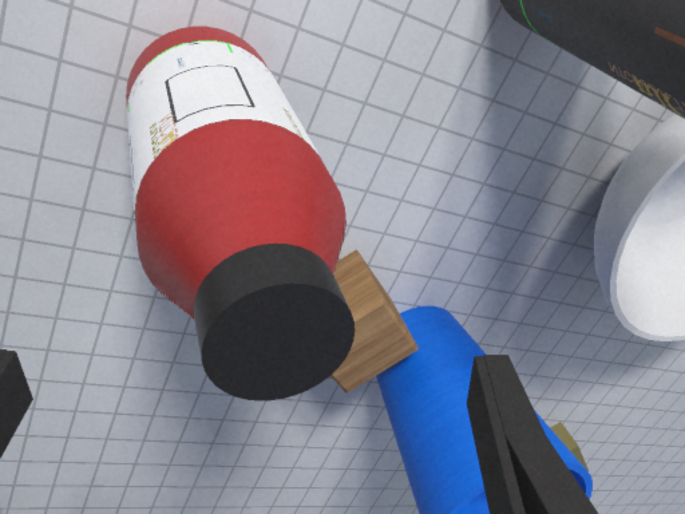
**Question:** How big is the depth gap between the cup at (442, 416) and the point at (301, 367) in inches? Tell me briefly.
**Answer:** Around 5 inches deeper.

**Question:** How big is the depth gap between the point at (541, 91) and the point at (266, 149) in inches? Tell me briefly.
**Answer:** Around 5 inches deeper.

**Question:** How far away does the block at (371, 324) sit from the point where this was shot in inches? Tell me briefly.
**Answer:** Depth: 10 inches.

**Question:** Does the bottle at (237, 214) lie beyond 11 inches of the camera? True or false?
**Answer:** False.

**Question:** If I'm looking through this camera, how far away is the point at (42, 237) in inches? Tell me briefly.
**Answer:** 9 inches from the camera.

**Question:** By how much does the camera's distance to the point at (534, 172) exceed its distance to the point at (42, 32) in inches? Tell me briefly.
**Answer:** The point at (534, 172) is farther by 3 inches.

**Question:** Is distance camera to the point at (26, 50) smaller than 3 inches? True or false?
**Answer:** False.

